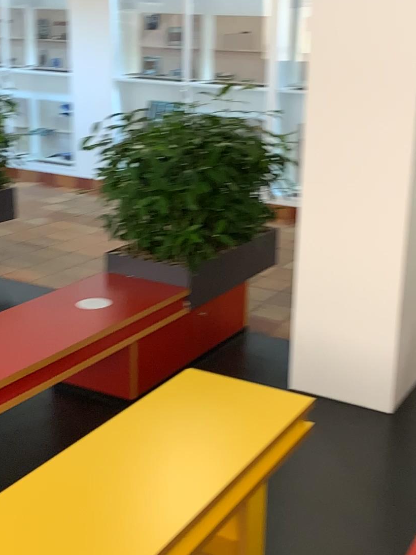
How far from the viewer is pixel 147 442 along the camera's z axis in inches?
95.7

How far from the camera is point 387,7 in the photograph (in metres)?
3.15

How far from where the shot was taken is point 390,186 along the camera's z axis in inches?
131

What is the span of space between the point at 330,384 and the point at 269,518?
1006mm

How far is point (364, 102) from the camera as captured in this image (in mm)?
3303

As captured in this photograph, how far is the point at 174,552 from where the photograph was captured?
210cm

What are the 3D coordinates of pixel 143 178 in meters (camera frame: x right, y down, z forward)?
(-0.30, -0.46, 3.80)

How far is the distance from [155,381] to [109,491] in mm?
1654

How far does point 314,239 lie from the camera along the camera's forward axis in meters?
3.60

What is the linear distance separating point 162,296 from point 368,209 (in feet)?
3.46

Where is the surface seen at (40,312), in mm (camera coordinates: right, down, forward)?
(-712, 147, 3521)

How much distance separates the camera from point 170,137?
386 cm

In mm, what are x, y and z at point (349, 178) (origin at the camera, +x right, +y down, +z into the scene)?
(602, -420, 3413)

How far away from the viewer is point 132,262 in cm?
406

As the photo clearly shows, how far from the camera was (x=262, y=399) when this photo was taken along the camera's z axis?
2714mm
